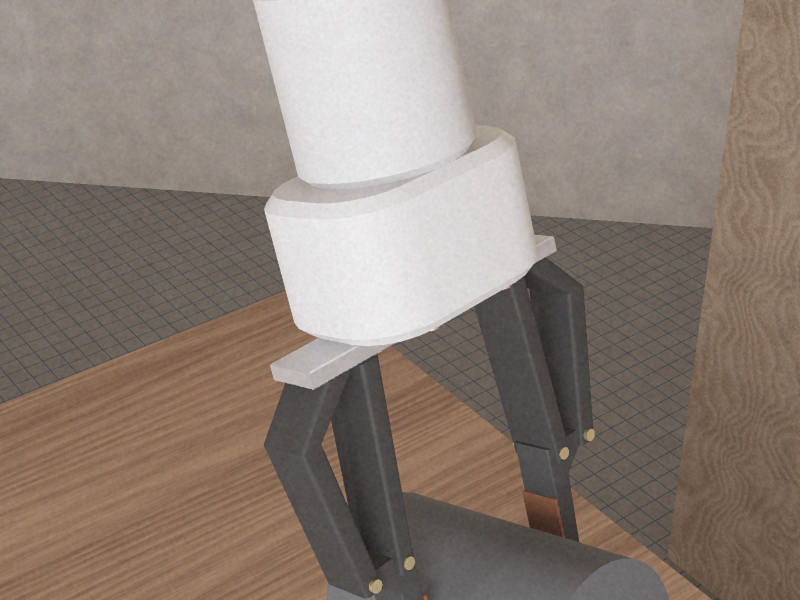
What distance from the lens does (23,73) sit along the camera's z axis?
2995 millimetres

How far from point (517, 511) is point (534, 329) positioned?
24.91 inches

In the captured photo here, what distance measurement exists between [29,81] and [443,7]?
2729 mm

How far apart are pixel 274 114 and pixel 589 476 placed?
43.45 inches

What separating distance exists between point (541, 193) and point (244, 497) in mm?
1938

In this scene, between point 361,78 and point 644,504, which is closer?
point 361,78

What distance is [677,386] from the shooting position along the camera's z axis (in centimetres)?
250.6

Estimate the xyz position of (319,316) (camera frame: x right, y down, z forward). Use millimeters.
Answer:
(-25, 5, 439)

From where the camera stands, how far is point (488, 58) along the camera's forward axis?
2816 millimetres

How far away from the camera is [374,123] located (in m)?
0.417

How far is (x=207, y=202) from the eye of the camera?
3.057 meters

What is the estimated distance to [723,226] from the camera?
5.908 feet

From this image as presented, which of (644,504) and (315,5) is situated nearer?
(315,5)

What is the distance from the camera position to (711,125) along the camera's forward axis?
111.21 inches

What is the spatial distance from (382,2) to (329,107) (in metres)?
0.035

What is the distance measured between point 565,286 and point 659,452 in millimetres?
1912

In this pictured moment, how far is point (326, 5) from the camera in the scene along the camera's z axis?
1.330ft

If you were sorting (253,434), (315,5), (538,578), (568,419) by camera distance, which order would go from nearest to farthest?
(315,5) < (538,578) < (568,419) < (253,434)

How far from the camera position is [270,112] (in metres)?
2.958

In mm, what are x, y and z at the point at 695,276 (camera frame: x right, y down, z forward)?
(589, -47, 2802)

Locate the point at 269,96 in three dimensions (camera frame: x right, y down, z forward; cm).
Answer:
(-27.3, -42.5, 293.8)

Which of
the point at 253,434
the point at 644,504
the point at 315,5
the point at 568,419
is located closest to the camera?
the point at 315,5

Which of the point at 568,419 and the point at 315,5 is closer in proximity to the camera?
the point at 315,5
